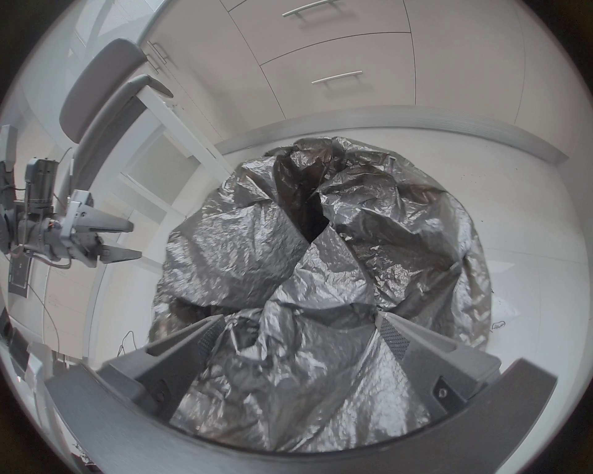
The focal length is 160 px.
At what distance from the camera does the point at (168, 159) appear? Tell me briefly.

773 mm, roughly.

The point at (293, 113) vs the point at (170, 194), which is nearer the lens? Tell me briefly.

Closer: the point at (293, 113)

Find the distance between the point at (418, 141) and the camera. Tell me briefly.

Depth: 393 mm.

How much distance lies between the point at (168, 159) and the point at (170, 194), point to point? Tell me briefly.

Close to 227 mm.

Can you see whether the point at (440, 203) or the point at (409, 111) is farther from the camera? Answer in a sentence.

The point at (409, 111) lies farther out.

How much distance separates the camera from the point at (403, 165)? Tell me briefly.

Around 85 mm.

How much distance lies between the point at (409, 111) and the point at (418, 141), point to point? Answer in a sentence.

The distance is about 105 mm.

